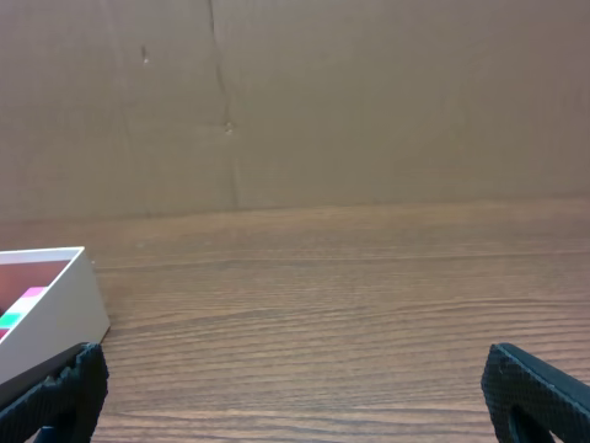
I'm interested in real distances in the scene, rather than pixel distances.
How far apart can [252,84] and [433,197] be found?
31.8cm

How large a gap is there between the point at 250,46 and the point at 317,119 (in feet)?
0.440

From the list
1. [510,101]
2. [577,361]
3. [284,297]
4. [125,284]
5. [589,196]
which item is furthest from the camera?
[589,196]

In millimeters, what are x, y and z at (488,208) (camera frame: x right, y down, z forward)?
(285, -19, 589)

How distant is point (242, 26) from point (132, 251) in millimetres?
332

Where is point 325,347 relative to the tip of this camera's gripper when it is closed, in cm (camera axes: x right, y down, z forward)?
(2.8, 7.7, 25.9)

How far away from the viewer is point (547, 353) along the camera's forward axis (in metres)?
0.332

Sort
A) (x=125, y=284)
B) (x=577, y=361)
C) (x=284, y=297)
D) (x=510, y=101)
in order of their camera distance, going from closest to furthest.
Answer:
(x=577, y=361) < (x=284, y=297) < (x=125, y=284) < (x=510, y=101)

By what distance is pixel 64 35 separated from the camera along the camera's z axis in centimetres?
52.5

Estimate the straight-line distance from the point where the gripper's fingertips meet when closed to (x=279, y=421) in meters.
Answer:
0.224

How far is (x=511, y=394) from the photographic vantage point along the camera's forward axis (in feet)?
0.274

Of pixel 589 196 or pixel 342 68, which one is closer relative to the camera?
pixel 342 68

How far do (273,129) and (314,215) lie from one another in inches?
5.50

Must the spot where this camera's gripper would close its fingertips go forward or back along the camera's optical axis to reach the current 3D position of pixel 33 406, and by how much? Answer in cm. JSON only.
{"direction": "back", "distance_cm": 2.4}

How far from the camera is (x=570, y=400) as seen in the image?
0.067 meters

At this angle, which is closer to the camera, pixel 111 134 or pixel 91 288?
pixel 91 288

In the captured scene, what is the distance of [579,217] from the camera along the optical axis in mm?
543

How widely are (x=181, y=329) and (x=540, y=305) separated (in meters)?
0.349

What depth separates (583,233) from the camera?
505 millimetres

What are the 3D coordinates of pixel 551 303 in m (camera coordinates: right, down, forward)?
(0.250, 0.080, 0.389)

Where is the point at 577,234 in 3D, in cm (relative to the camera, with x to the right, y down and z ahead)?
(35.5, 1.6, 50.3)

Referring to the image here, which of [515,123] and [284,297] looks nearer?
[284,297]

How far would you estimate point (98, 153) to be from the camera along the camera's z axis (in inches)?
23.52

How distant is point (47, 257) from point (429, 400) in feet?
1.168

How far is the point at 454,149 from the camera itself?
582mm

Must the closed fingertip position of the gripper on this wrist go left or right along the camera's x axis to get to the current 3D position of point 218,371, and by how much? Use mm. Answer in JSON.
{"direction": "left", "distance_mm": 63}

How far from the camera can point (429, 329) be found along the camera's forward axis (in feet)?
1.205
